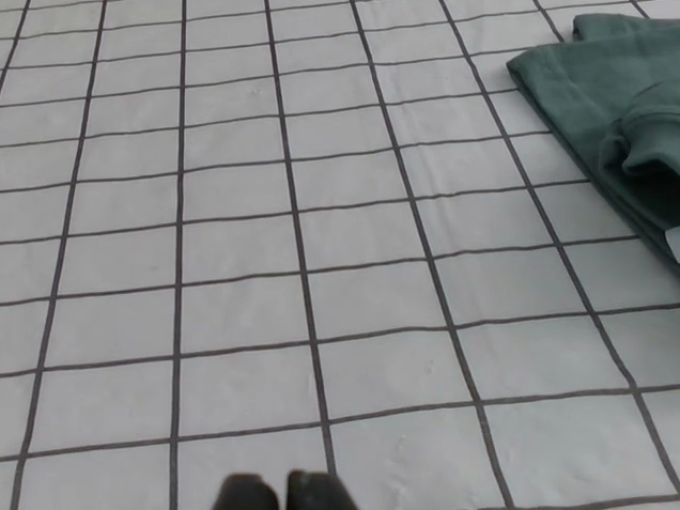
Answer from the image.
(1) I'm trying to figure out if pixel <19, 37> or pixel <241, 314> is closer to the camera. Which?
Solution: pixel <241, 314>
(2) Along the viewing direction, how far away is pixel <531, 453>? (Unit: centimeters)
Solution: 29.0cm
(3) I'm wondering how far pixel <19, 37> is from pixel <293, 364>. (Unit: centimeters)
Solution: 32.0cm
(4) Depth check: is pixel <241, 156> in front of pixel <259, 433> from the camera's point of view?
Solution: no
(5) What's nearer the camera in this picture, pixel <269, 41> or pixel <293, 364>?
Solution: pixel <293, 364>
